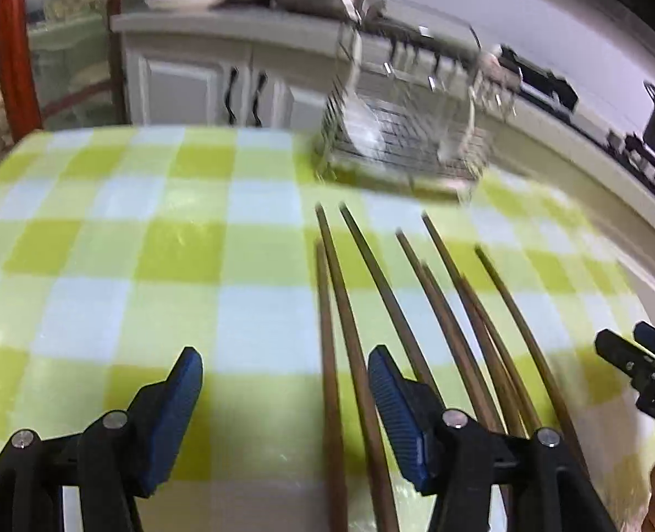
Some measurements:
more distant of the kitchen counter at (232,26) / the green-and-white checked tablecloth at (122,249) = kitchen counter
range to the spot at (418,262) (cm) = 24.8
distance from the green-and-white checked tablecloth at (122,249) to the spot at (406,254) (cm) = 20.5
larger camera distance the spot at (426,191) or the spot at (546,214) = spot at (546,214)
